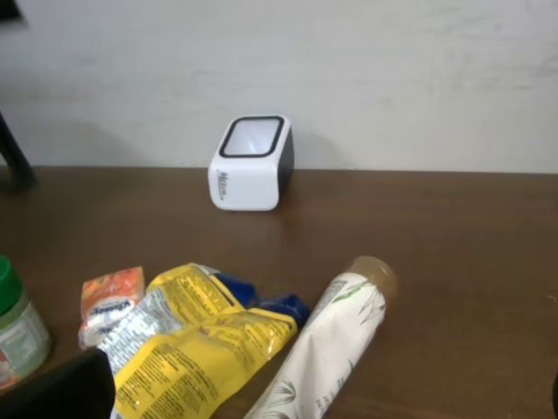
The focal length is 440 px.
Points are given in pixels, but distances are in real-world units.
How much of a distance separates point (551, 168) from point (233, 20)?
46.8 cm

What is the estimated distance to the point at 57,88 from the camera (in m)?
0.745

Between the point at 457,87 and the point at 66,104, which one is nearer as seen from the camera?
the point at 457,87

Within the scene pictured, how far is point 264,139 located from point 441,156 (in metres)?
0.243

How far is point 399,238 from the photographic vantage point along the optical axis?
458 millimetres

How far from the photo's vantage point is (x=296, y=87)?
610 millimetres

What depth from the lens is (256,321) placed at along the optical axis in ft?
1.141

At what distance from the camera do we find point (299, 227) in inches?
20.05

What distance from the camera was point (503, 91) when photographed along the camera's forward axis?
0.520 m

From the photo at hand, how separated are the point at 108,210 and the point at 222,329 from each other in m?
0.349

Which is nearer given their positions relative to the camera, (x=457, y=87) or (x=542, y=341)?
(x=542, y=341)

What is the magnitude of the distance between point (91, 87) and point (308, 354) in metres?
0.622

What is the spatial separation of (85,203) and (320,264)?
39.0cm

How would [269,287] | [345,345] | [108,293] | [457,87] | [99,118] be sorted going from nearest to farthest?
[345,345]
[108,293]
[269,287]
[457,87]
[99,118]

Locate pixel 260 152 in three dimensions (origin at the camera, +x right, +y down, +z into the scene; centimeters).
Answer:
(-2.2, -7.2, 55.5)

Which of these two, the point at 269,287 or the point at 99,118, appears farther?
the point at 99,118

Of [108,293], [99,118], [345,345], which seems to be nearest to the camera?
[345,345]

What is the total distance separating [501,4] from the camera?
0.479 m

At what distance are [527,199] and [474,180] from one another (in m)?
0.077

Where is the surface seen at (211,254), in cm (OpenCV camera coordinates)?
(-7.1, 4.9, 48.4)

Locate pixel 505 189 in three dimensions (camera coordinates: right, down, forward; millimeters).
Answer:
(284, -25, 521)

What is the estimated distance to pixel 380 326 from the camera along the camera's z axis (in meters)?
0.346

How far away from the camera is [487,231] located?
0.447 meters
